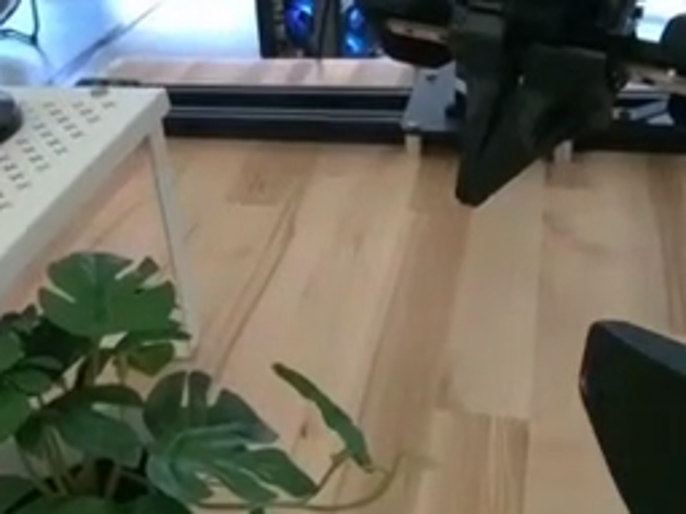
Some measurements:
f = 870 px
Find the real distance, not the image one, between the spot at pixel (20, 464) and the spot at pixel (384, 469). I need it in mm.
Roughly 191 millimetres
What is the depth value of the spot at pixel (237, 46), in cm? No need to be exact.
Roughly 373 centimetres
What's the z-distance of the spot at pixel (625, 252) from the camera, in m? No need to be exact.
Roughly 0.59 metres
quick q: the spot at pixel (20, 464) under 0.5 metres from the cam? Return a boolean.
True
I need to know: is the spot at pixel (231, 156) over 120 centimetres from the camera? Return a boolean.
False
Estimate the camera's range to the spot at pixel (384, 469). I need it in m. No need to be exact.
Roughly 0.43 metres
